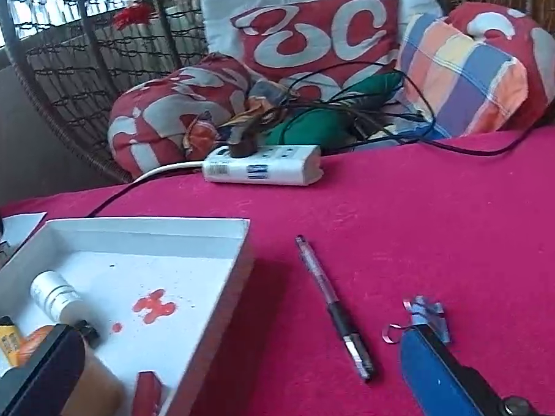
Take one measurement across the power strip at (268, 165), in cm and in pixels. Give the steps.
True span ≈ 13.1 cm
Edges: (202, 165), (320, 165)
Apparent span = 320 - 202 = 118 px
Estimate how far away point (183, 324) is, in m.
0.272
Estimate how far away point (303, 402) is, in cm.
19.7
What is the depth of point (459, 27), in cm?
44.4
